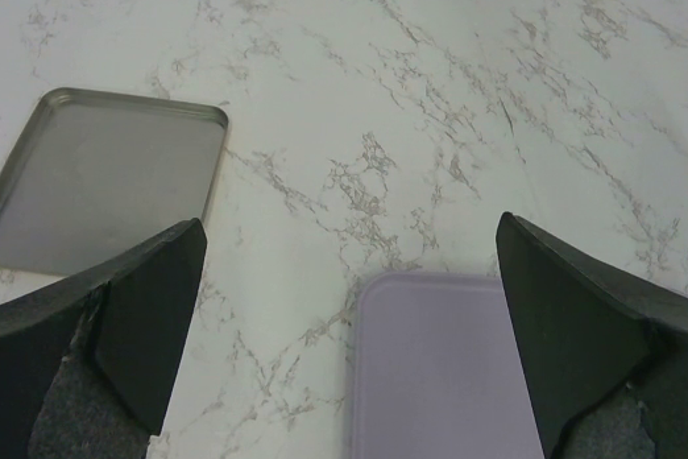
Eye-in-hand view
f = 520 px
### After spinning the image half a turn, is the metal tray at pixel x=104, y=168 on the left-hand side?
No

### For the shortest reach from an image edge to the metal tray at pixel x=104, y=168, should the arm enter from the right or left edge?
Left

